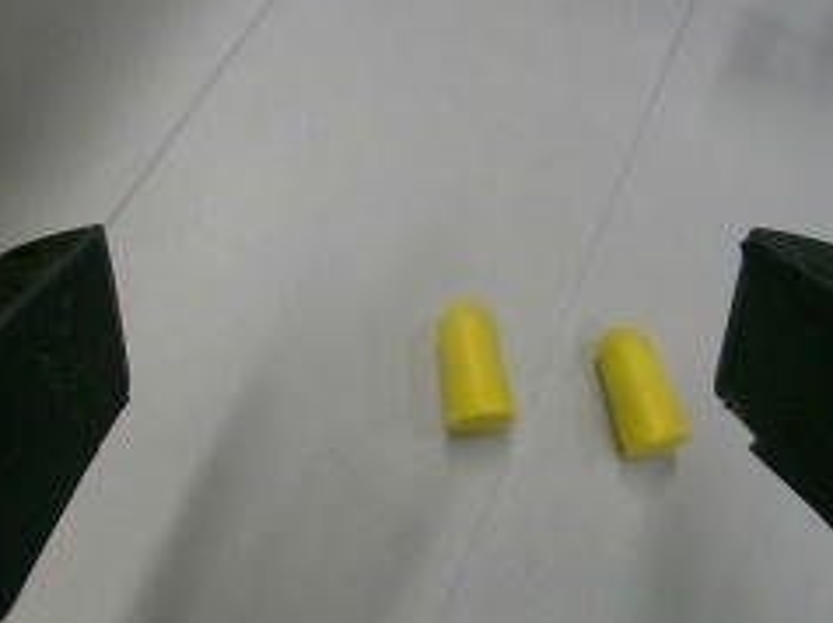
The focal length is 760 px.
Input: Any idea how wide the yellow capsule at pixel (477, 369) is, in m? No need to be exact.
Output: approximately 0.01 metres
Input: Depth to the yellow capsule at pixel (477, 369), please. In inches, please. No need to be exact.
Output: approximately 6 inches
